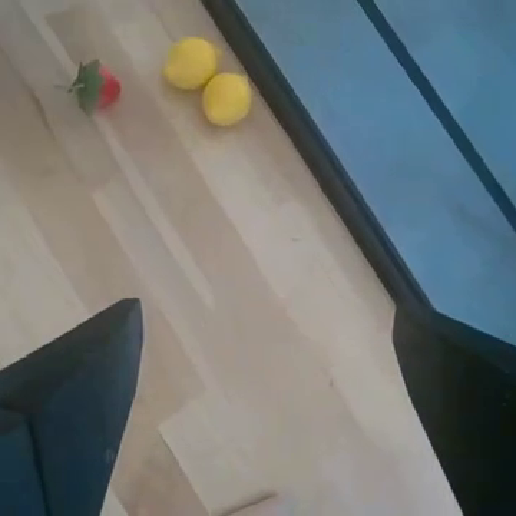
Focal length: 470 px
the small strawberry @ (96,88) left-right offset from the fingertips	11.5 centimetres left.
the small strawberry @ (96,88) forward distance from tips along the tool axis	30.5 centimetres.
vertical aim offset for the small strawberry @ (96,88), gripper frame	5.2 centimetres up.
